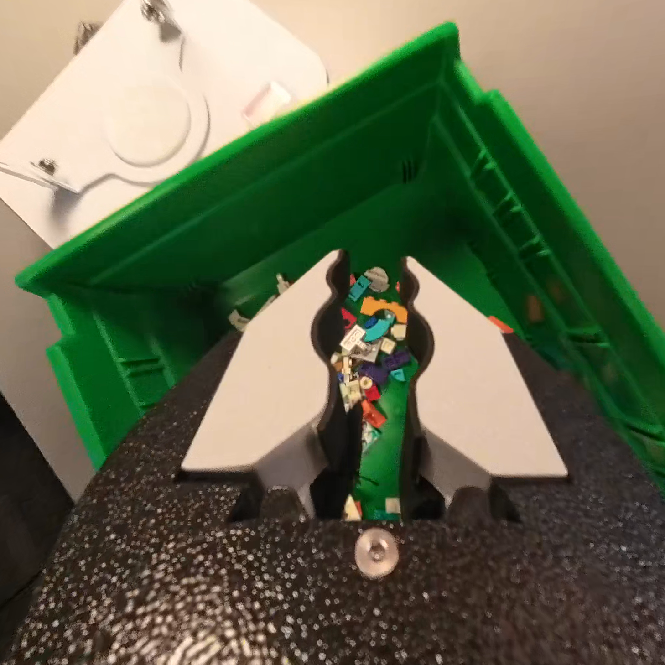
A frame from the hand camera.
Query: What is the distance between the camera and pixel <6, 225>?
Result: About 29.4 centimeters.
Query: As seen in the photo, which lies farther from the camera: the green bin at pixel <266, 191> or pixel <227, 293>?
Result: Pixel <227, 293>.
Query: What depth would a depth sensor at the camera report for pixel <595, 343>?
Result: About 15.1 centimeters.
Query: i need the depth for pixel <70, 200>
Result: About 27.9 centimeters.
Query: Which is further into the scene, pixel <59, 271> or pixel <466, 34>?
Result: Pixel <466, 34>.
